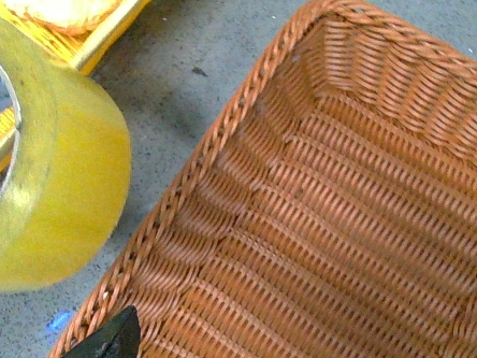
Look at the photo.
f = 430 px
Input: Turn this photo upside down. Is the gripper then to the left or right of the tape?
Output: Left.
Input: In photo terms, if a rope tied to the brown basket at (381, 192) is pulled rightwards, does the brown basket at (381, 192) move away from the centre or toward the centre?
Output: Away from the centre.
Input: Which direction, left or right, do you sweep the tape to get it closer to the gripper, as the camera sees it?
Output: Right.
